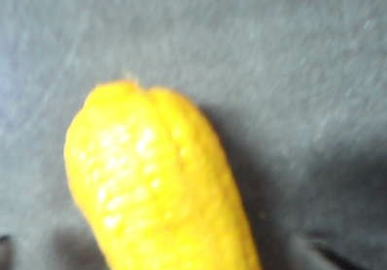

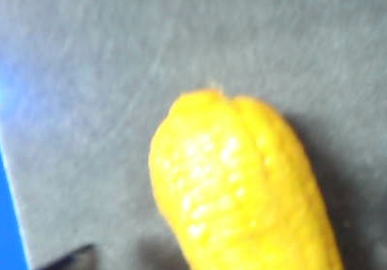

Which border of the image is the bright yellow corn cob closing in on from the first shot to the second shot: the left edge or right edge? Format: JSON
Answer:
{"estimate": "right edge"}
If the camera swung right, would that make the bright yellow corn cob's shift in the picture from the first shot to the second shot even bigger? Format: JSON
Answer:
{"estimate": "no"}
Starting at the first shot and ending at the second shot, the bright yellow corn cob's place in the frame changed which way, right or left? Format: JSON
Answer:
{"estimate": "right"}
